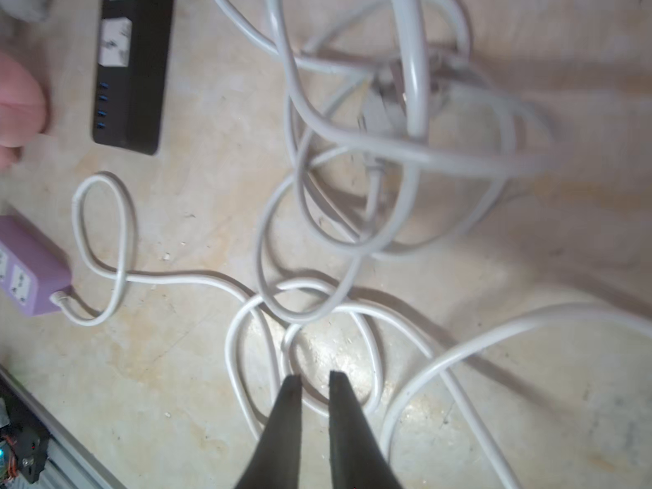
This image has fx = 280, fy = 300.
**If this photo were cropped to just its right half, would most of the black power strip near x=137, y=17 survive the crop?**
no

**Suppose a sheet of paper hides the photo's right half. Would most of the black power strip be hidden?**
no

